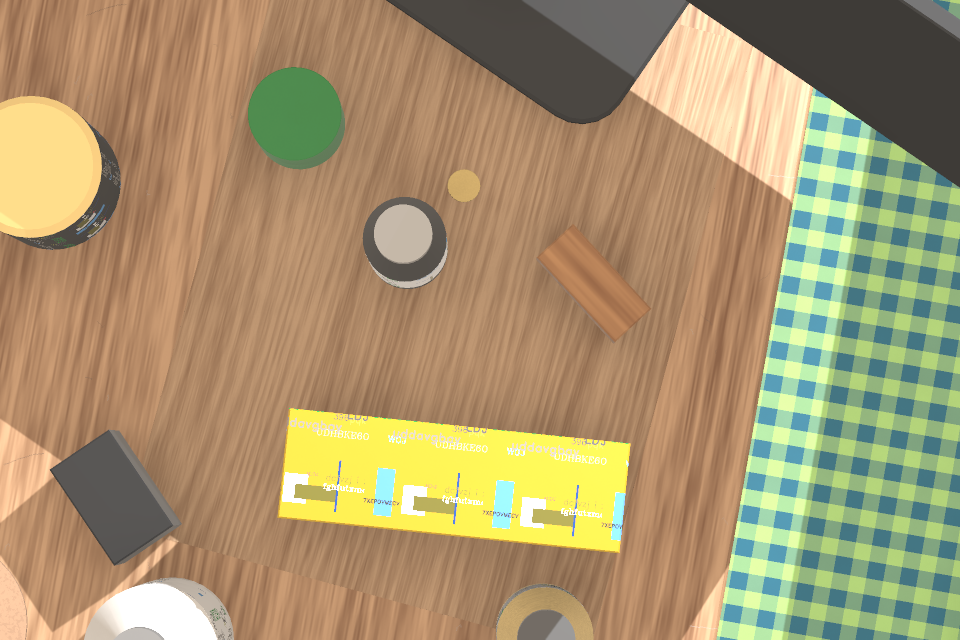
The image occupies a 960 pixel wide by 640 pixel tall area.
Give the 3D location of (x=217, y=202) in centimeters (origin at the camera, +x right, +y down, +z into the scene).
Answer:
(-14.4, -6.5, 198.1)

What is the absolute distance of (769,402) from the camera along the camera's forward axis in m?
2.857

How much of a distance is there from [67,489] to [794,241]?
42.05 inches

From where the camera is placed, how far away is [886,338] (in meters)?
2.860

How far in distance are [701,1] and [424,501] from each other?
30.8cm

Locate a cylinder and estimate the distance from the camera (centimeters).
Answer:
(296, 118), 192.5 centimeters

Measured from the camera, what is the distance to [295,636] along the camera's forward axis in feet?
6.467

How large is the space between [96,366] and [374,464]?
0.268 meters

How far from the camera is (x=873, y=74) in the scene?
174.0 centimetres

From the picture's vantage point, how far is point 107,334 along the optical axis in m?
1.978

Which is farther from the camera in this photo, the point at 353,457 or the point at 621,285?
the point at 621,285

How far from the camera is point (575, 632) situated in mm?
1878

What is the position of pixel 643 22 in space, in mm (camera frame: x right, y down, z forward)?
(90, -163, 1975)

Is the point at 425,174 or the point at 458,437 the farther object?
the point at 425,174

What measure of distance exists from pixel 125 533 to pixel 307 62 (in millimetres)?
280

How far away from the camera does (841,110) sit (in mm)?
2867

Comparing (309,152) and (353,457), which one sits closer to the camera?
(353,457)

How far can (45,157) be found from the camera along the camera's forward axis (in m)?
1.872
